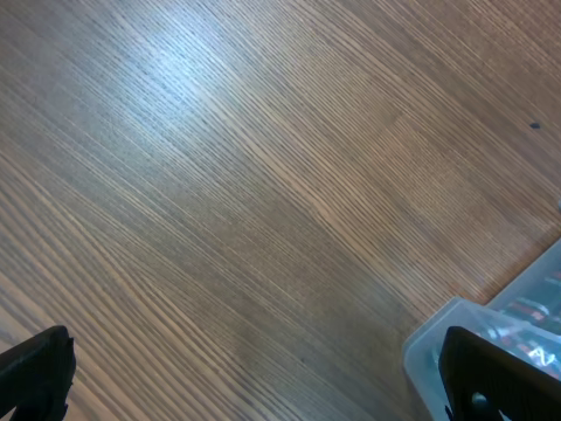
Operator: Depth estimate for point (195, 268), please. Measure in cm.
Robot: 29 cm
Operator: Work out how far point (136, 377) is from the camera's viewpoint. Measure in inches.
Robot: 11 in
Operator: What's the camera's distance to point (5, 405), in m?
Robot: 0.07 m
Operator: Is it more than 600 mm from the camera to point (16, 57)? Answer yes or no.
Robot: no
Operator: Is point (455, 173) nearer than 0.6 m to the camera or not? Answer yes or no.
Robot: yes
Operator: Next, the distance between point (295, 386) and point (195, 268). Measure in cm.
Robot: 12 cm
